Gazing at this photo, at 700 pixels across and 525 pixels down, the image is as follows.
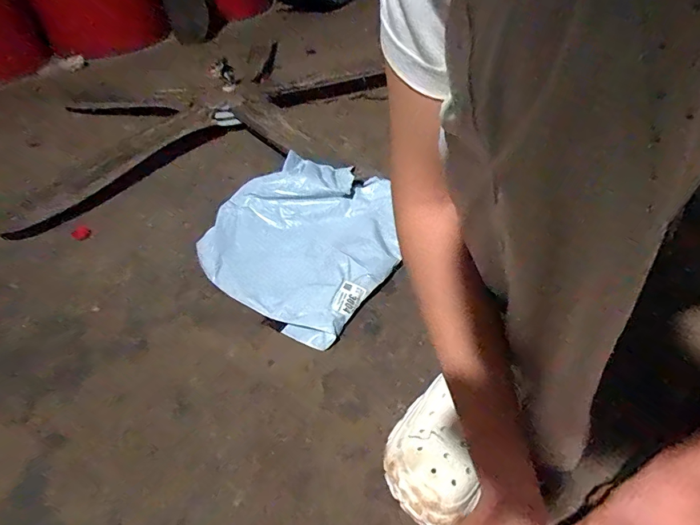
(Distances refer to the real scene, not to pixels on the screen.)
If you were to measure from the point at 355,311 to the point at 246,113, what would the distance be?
801 mm

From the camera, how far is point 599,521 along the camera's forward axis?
13.78 inches

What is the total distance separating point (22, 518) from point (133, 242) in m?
0.51

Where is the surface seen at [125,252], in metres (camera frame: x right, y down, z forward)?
(-0.446, -0.020, 0.839)

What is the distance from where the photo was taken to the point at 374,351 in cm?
63.1

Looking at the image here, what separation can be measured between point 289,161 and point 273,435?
0.53 meters

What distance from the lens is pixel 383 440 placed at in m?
0.53

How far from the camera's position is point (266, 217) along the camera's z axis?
0.80 m

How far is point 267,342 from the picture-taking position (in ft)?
2.16

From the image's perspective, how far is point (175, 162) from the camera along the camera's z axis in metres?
1.07

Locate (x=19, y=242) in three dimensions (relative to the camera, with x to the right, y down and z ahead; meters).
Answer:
(-0.685, -0.041, 0.873)

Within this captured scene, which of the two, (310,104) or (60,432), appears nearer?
(60,432)

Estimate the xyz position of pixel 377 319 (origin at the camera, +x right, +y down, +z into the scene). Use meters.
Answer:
(0.043, 0.092, 0.674)

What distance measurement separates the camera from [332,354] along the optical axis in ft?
2.08

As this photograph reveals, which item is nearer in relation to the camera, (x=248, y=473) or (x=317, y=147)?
(x=248, y=473)

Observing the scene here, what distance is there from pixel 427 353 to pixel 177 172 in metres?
0.82

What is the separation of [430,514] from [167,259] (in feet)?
2.24

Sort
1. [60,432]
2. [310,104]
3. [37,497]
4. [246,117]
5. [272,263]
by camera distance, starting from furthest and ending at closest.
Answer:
[310,104] → [246,117] → [272,263] → [60,432] → [37,497]

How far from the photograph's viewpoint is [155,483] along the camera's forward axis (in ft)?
1.70

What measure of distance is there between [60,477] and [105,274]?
0.37 meters

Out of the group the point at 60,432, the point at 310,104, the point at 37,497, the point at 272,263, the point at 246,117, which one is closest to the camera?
the point at 37,497

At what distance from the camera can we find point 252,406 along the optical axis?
58.5cm
